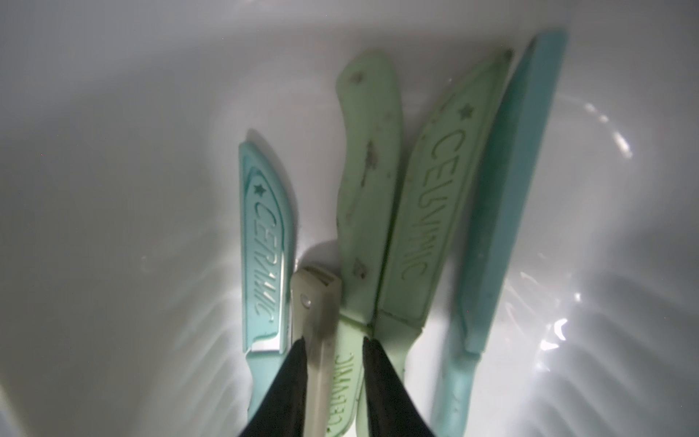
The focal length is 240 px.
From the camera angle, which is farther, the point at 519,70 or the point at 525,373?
the point at 525,373

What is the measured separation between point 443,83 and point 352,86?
1.01 inches

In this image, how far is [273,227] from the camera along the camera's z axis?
8.9 cm

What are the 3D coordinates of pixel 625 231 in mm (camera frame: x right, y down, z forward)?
(88, 5, 75)

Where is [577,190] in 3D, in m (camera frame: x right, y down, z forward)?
(0.075, -0.007, 0.077)

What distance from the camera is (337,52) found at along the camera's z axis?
0.220 ft

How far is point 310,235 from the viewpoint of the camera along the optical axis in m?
0.095

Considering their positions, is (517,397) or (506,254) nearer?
(506,254)

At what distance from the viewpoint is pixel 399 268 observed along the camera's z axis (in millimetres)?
82

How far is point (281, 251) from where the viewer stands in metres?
0.092

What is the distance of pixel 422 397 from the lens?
0.118m

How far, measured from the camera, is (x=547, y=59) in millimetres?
62

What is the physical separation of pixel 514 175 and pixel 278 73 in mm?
72

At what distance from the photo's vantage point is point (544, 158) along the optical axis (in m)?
0.075

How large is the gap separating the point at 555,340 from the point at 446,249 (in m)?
0.065

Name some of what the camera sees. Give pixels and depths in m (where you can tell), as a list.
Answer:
- cream folding knife [316,302]: 0.083 m
- storage box [114,152]
- teal knife [264,245]: 0.091 m

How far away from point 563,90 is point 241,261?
0.113m

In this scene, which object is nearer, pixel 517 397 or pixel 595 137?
pixel 595 137
